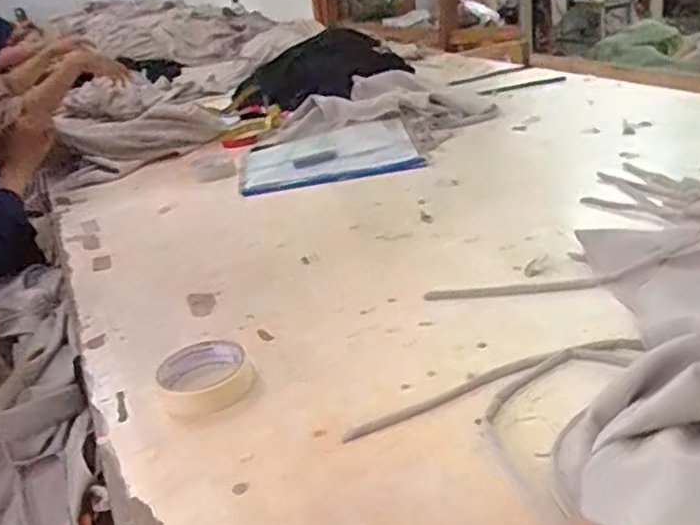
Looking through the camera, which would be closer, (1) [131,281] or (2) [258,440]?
(2) [258,440]

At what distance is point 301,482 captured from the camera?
1.665 ft

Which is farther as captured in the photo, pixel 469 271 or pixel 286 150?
pixel 286 150

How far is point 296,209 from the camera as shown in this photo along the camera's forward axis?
41.13 inches

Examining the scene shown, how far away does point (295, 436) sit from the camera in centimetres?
55.6

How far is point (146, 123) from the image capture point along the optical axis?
56.46 inches

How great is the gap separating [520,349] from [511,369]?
1.30 inches

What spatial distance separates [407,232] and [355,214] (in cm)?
11.2

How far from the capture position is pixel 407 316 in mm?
709

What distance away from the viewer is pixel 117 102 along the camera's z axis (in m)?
1.823

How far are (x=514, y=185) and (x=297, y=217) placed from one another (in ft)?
1.078

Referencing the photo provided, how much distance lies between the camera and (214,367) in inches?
25.46

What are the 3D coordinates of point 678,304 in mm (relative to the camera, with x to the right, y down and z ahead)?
(313, 40, 640)

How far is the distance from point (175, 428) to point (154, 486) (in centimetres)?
6.6

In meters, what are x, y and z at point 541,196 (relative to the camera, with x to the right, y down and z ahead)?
(0.268, -0.093, 0.941)

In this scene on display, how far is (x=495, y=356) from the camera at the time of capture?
0.618m

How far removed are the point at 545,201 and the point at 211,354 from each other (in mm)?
515

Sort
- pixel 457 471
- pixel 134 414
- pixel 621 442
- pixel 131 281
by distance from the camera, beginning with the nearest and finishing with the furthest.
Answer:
pixel 621 442 < pixel 457 471 < pixel 134 414 < pixel 131 281

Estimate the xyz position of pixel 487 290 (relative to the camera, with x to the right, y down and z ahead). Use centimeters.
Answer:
(14.9, 3.0, 73.1)

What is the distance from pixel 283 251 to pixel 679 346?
0.521 metres

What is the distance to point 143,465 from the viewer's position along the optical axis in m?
0.555

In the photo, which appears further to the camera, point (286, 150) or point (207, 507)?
point (286, 150)

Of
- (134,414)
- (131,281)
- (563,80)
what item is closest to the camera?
(134,414)
